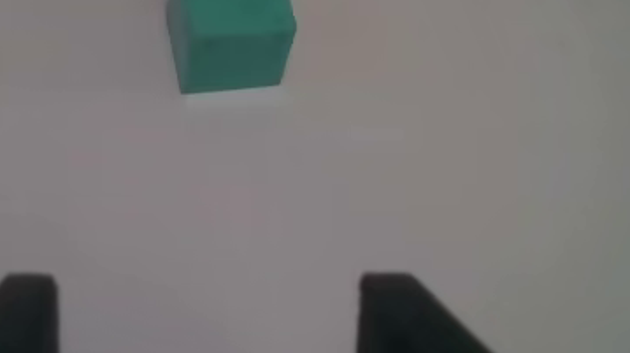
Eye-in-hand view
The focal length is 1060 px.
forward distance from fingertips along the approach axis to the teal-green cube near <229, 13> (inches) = 10
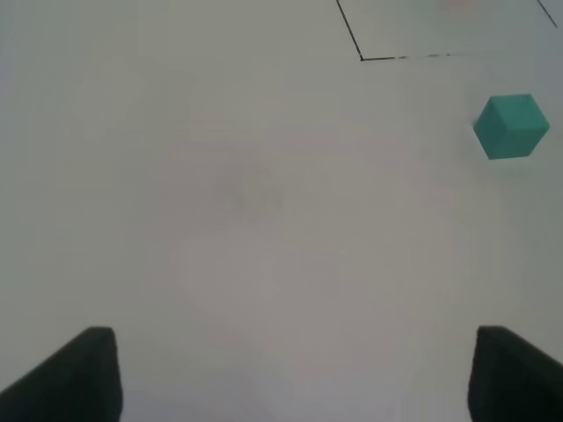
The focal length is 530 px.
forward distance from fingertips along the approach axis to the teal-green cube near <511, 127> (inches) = 13
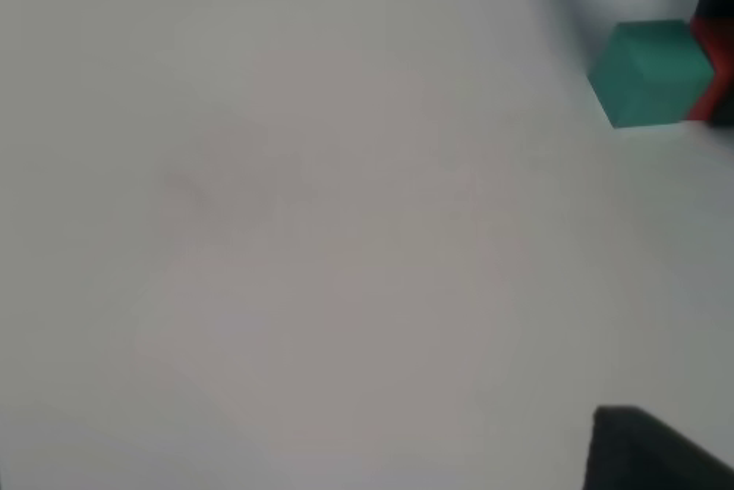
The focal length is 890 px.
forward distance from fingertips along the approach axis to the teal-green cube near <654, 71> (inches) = 14
